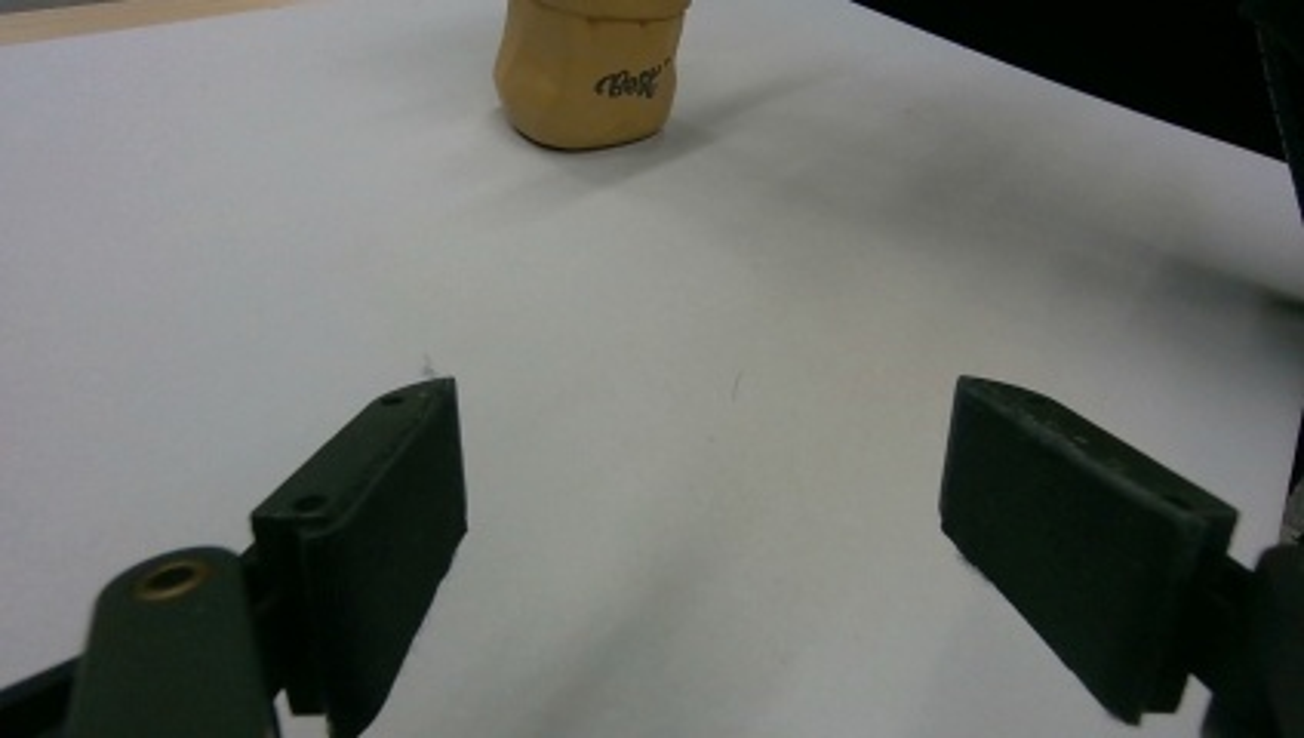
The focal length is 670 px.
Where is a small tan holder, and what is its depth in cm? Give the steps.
Pixel: (585, 81)
Opposite edges: (496, 75), (675, 75)
Size in the image = 675 - 496 = 179 px
Real size ≈ 8.0 cm
Depth = focal length × real size / size in the image = 670 × 8.0 / 179 = 29.9 cm
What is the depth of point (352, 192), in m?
0.262
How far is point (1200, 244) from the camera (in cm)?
34.4
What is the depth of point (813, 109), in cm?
38.6
